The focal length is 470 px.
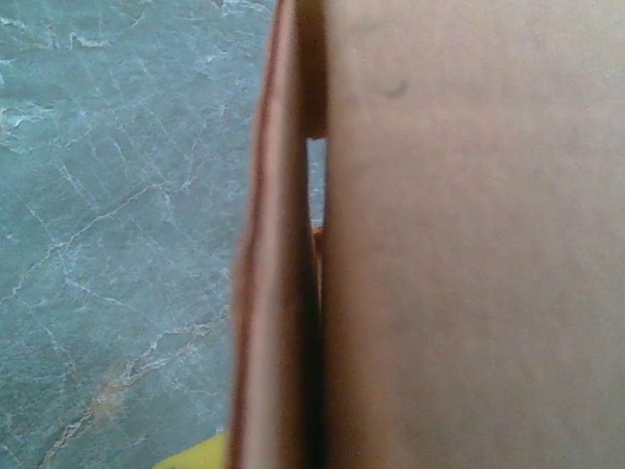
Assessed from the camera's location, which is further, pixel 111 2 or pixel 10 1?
pixel 111 2

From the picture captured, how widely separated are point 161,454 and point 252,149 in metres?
0.15

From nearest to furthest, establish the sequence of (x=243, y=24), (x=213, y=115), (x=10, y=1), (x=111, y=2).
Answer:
(x=10, y=1)
(x=111, y=2)
(x=213, y=115)
(x=243, y=24)

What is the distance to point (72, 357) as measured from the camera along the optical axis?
16.4 centimetres

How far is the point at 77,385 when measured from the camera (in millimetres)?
163

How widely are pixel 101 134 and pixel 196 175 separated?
45 millimetres

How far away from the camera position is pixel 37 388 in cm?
15.5

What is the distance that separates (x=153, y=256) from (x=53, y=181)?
46mm

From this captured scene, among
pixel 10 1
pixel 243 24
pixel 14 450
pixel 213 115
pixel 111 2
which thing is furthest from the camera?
pixel 243 24

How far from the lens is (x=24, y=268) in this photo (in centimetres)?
15.9

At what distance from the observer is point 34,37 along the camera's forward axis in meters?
0.18

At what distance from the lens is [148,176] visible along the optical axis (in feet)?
0.66

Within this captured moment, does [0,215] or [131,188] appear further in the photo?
[131,188]

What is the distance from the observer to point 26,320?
0.514 feet

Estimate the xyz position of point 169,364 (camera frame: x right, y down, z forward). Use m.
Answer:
(-0.058, 0.053, 0.190)

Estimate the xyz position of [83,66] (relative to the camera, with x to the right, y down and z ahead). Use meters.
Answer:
(-0.092, -0.068, 0.190)

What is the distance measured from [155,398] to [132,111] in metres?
0.12

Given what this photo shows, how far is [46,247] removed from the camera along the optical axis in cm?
16.6

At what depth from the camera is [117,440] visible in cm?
16.9

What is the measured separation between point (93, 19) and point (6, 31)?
0.119 ft

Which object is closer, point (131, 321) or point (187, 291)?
point (131, 321)

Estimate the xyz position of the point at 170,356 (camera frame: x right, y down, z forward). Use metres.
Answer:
(-0.058, 0.050, 0.191)

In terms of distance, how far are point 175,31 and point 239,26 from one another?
4.5 centimetres
